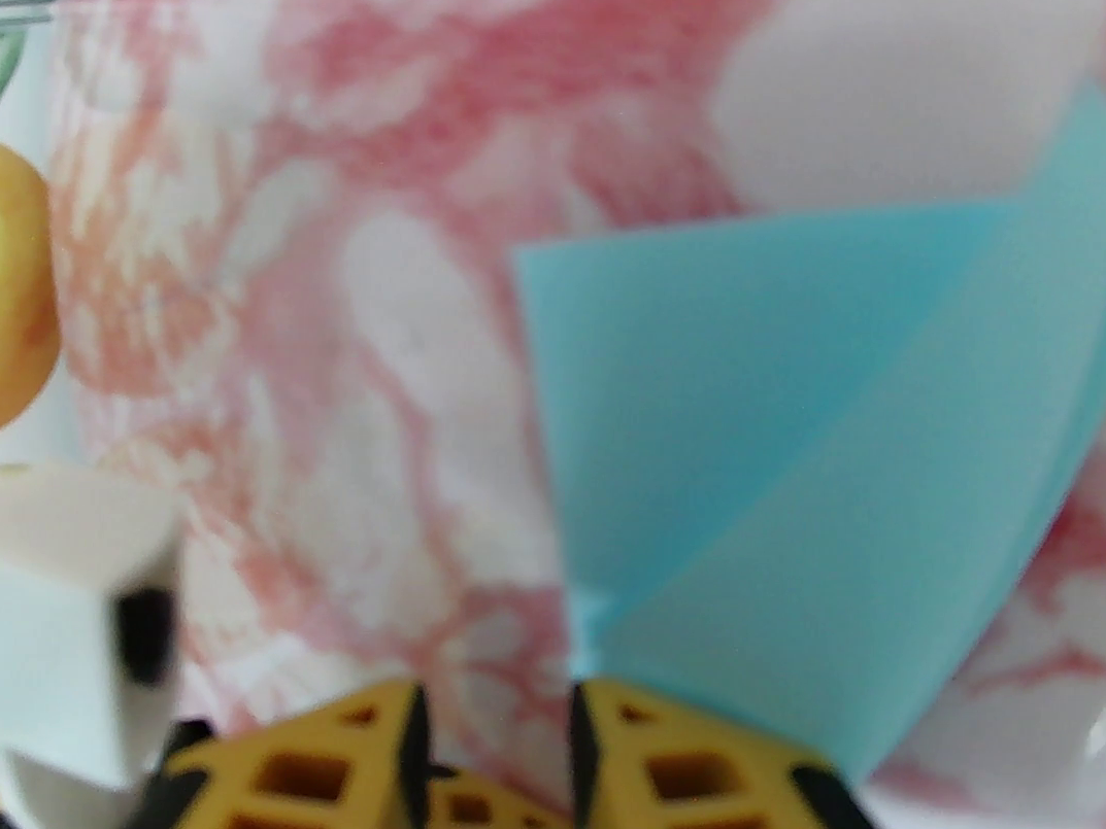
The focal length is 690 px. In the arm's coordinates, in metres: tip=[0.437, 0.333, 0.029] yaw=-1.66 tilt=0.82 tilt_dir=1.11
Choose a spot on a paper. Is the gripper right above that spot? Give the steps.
Paper: at (789, 393)
Going straight down, the gripper lands at: (612, 663)
Error right in the picture ≈ 0.025 m
Error up in the picture ≈ 0.049 m
Picture right, in the arm's axes = (cos(yaw), sin(yaw)) = (cos(-1.66), sin(-1.66)) = (-0.089, -0.996)
Picture up, in the arm's axes = (-sin(yaw), cos(yaw)) = (0.996, -0.089)
Move = error right × picture right + error up × picture up = 0.025 × (-0.089, -0.996) + 0.049 × (0.996, -0.089) = (0.047, -0.029) m
New position = tip + move = (0.437, 0.333) + (0.047, -0.029) = (0.484, 0.304) m
Distance to move = √(0.047² + (-0.029)²) = 0.055 m
Lined up (within 0.02 m)? 0.055 ≥ 0.02, so no
